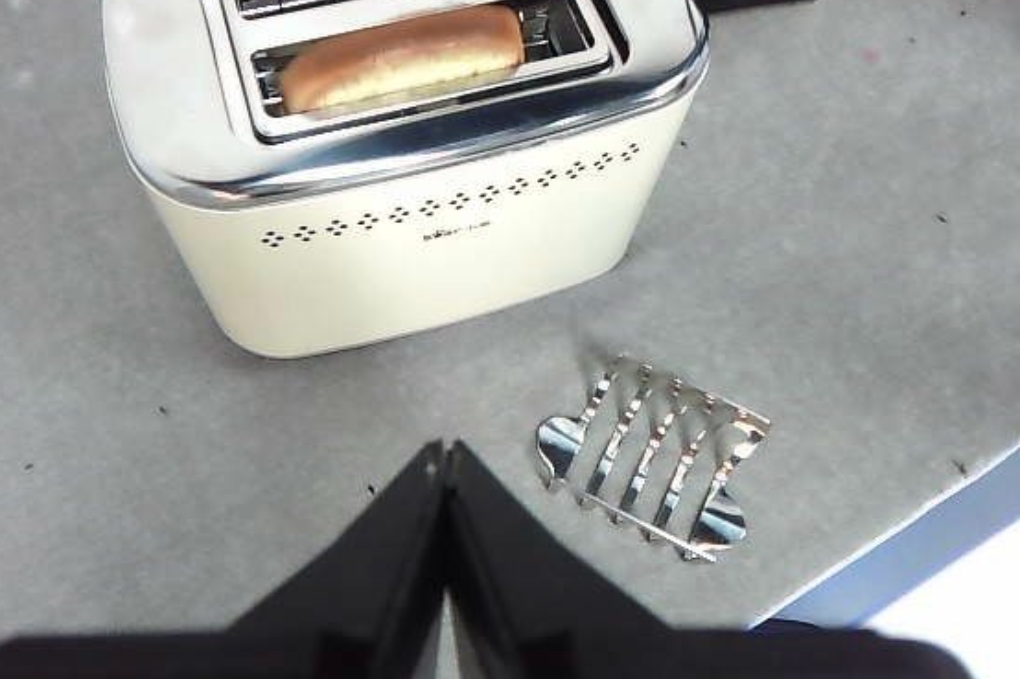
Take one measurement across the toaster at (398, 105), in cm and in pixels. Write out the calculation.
Actual size: about 23.8 cm
Opposite edges: (132, 167), (706, 35)
Size in pixels = sqrt((706 - 132)^2 + (167 - 35)^2) = 589 px
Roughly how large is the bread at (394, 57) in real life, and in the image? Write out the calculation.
Actual size: about 9.9 cm
Opposite edges: (280, 82), (520, 30)
Size in pixels = sqrt((520 - 280)^2 + (82 - 30)^2) = 246 px
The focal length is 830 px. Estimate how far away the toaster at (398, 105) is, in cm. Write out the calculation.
Depth = focal length * actual size / size in pixels = 830 * 23.8 / 589 = 33.5 cm
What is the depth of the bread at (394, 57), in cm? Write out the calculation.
Depth = focal length * actual size / size in pixels = 830 * 9.9 / 246 = 33.4 cm
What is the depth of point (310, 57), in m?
0.331
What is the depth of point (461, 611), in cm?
10.8
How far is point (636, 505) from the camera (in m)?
0.446
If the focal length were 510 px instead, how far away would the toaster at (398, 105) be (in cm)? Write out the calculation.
Depth = focal length * actual size / size in pixels = 510 * 23.8 / 589 = 20.6 cm
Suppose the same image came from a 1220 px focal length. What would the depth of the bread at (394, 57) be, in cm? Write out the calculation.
Depth = focal length * actual size / size in pixels = 1220 * 9.9 / 246 = 49.1 cm
